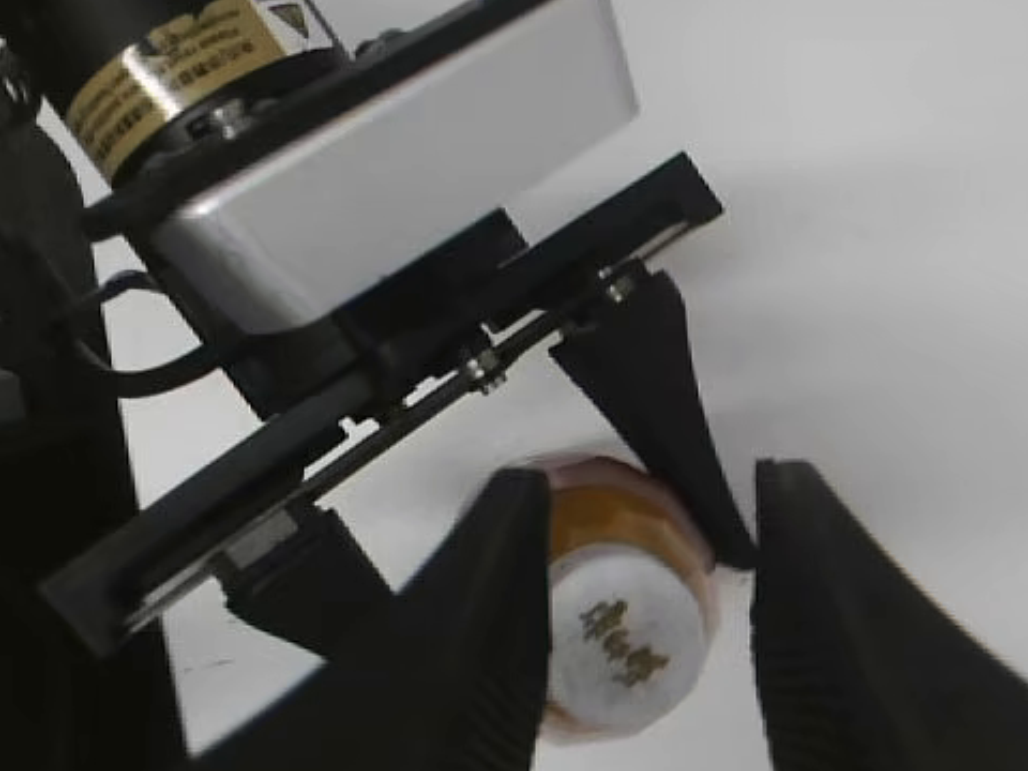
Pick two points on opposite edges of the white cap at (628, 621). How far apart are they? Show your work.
Real span: about 3.0 cm
Edges: (627, 731), (630, 547)
Span in the image = sqrt((630 - 627)^2 + (731 - 547)^2) = 184 px
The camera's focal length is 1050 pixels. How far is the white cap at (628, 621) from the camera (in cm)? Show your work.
Distance = focal length * real span / span in the image = 1050 * 3.0 / 184 = 17.1 cm
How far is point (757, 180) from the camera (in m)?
0.414
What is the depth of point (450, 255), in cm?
19.9
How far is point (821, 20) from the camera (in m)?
0.427
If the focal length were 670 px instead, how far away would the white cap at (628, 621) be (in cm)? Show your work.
Distance = focal length * real span / span in the image = 670 * 3.0 / 184 = 10.9 cm
